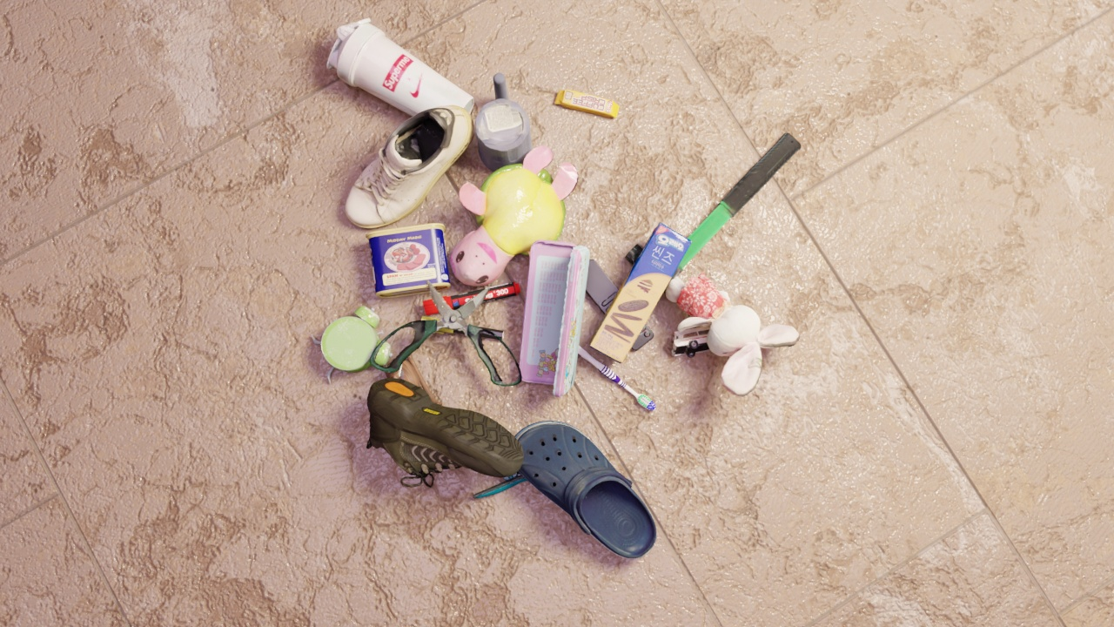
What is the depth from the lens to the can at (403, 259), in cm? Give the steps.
Edge pixels: (372, 264), (447, 254)
Physical size parallel to the image plane ≈ 11.2 cm
Size in the image = √((447 − 372)² + (264 − 254)²) = 76 px
Focal length ≈ 800 px
Depth = focal length × physical size / size in the image = 800 × 11.2 / 76 = 117.9 cm
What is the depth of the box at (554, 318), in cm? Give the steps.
Edge pixels: (570, 244), (554, 395)
Physical size parallel to the image plane ≈ 21.6 cm
Size in the image = √((570 − 554)² + (395 − 244)²) = 152 px
Depth = focal length × physical size / size in the image = 800 × 21.6 / 152 = 113.7 cm
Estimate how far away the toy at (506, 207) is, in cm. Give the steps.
Edge pixels: (449, 256), (577, 171)
Physical size parallel to the image plane ≈ 22.6 cm
Size in the image = √((577 − 449)² + (256 − 171)²) = 154 px
Depth = focal length × physical size / size in the image = 800 × 22.6 / 154 = 117.4 cm
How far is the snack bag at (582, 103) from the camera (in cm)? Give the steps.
Edge pixels: (555, 96), (618, 111)
Physical size parallel to the image plane ≈ 10.1 cm
Size in the image = √((618 − 555)² + (111 − 96)²) = 65 px
Depth = focal length × physical size / size in the image = 800 × 10.1 / 65 = 124.3 cm
